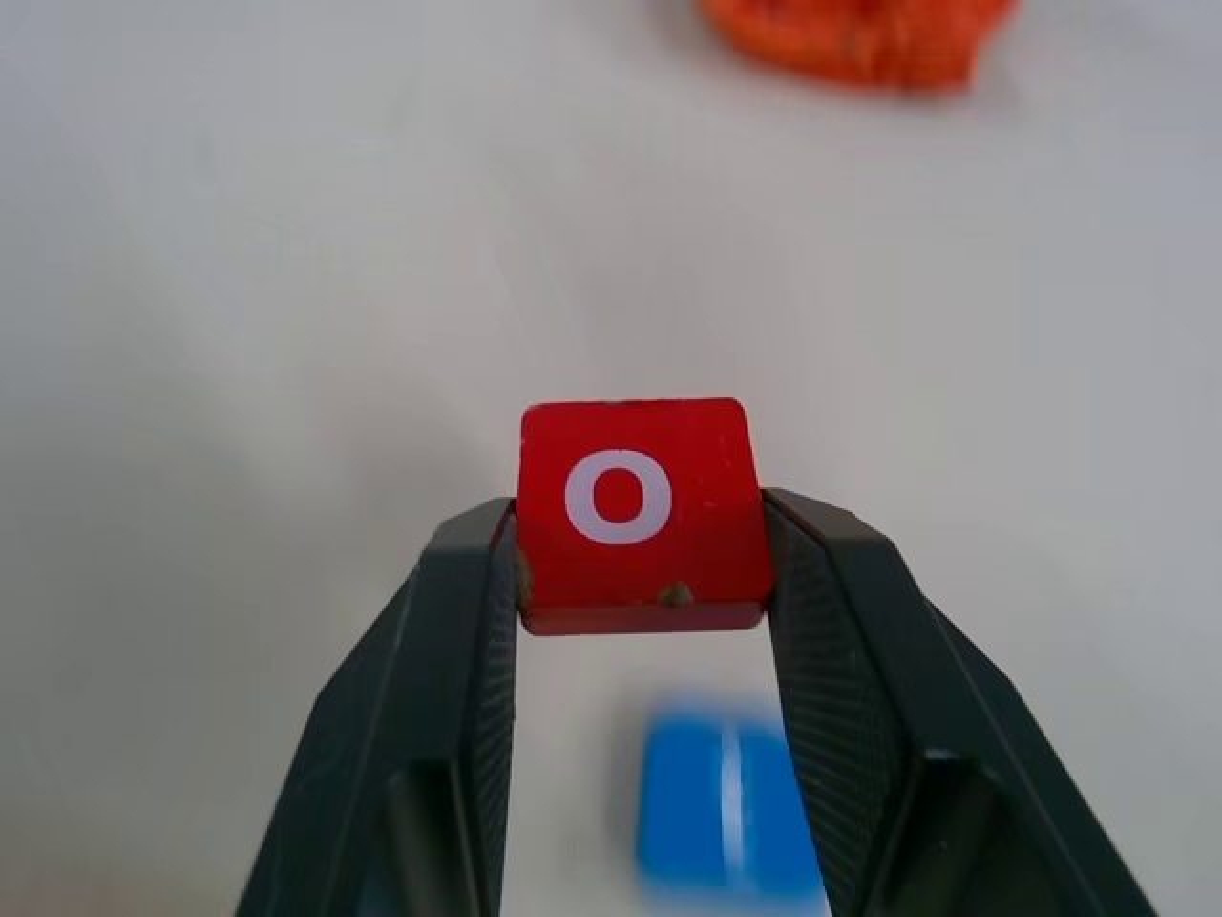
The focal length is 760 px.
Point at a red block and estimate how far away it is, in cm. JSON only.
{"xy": [642, 535], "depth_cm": 9.6}
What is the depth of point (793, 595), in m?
0.085
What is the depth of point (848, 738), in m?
0.068
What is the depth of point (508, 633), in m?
0.080
